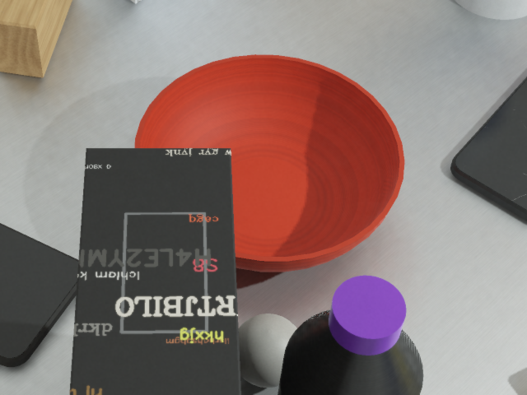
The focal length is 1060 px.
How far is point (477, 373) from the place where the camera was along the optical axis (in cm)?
59.9

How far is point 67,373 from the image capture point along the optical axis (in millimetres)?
584

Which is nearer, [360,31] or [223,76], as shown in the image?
[223,76]

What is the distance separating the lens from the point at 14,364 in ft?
1.906

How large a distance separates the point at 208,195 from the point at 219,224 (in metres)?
0.016

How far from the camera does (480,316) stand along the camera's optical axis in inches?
24.53

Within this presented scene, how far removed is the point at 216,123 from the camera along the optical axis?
0.682 metres

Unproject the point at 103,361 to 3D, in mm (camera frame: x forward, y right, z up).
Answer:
(394, -59, -61)

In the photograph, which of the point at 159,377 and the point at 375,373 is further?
the point at 375,373

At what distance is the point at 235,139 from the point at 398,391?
277mm

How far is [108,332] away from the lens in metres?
0.402

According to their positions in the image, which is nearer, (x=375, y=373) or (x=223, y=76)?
(x=375, y=373)

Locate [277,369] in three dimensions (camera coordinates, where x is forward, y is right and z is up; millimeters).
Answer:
(560, 8, -90)

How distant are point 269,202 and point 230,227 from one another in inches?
8.87

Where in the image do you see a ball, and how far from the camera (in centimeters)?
(263, 348), 55.8 centimeters

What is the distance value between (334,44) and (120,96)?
0.158 metres

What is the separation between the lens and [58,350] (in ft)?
1.943

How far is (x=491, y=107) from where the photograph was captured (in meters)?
0.728
